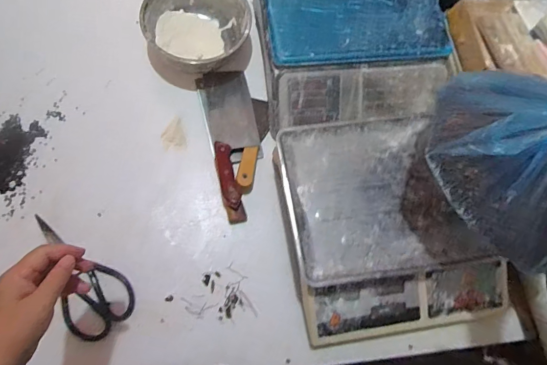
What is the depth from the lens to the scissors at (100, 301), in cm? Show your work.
Opposite edges: (39, 216), (73, 334)
Actual size parallel to the image plane ≈ 20.1 cm
Apparent size = √((73 - 39)² + (334 - 216)²) = 123 px
Focal length ≈ 380 px
Distance = focal length · actual size / apparent size = 380 · 20.1 / 123 = 62.1 cm
